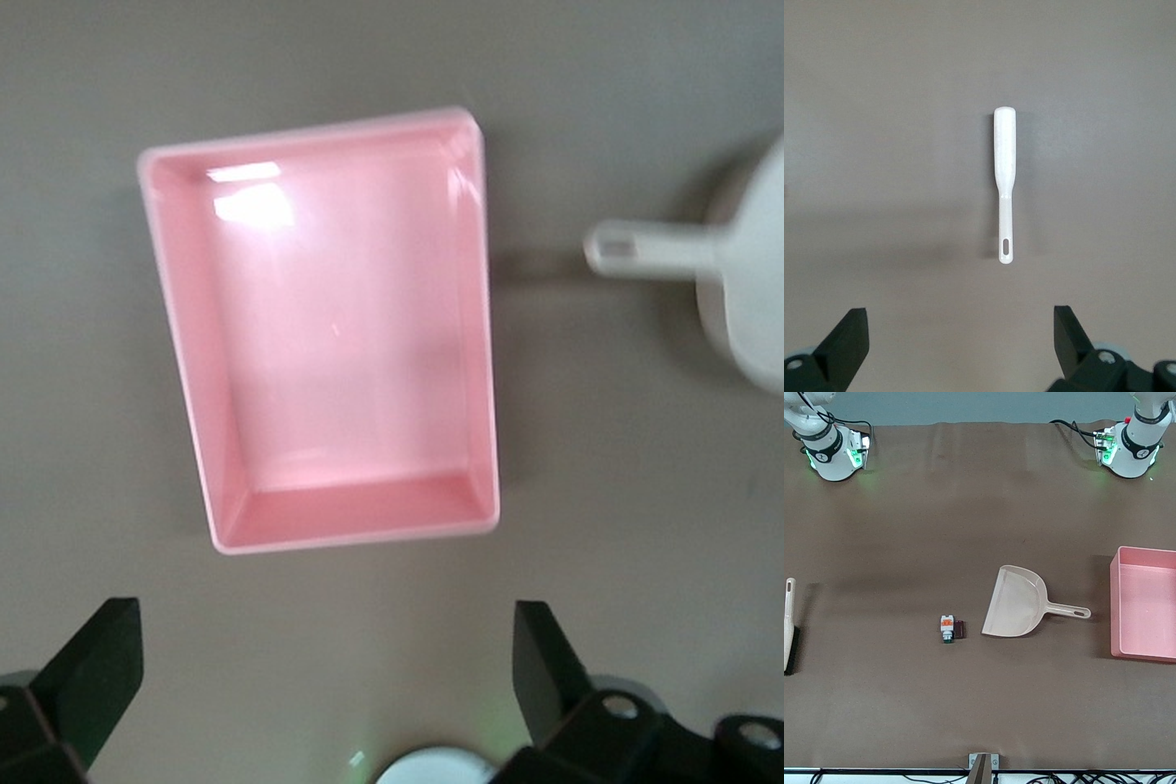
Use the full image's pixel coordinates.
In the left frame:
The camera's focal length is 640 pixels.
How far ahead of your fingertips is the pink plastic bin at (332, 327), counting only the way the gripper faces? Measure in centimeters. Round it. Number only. 42
